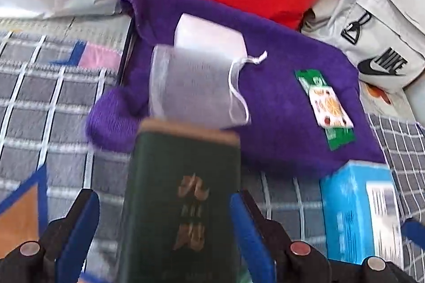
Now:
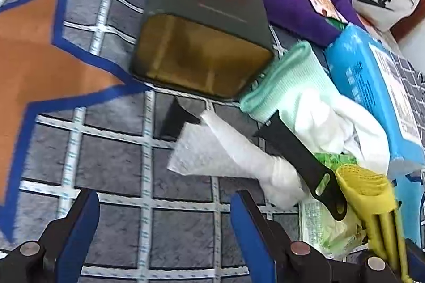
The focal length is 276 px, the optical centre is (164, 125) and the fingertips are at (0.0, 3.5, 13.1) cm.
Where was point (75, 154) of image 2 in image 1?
out of view
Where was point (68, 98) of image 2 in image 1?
out of view
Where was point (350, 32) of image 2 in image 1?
[348, 175]
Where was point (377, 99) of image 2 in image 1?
[359, 256]
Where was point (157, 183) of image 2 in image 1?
out of view
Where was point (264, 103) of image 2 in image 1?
out of view
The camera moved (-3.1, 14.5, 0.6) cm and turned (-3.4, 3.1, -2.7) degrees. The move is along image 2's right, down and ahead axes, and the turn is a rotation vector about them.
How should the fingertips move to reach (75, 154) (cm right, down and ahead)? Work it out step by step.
In image 1: out of view, so can't triangulate
Depth by eye ≈ 14.6 cm
Right of the camera ≈ -4.9 cm
Down from the camera ≈ 1.6 cm
Offset = (right, down, depth) - fingertips = (-4.9, 1.6, 14.6) - (0.0, 3.5, 13.1) = (-4.9, -1.9, 1.5) cm
Between the fingers? no
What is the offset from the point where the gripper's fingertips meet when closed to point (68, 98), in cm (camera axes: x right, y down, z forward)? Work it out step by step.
In image 1: out of view, so can't triangulate
Depth by eye ≈ 16.0 cm
Right of the camera ≈ -5.9 cm
Down from the camera ≈ -1.7 cm
Offset = (right, down, depth) - fingertips = (-5.9, -1.7, 16.0) - (0.0, 3.5, 13.1) = (-5.9, -5.2, 2.9) cm
Between the fingers? no
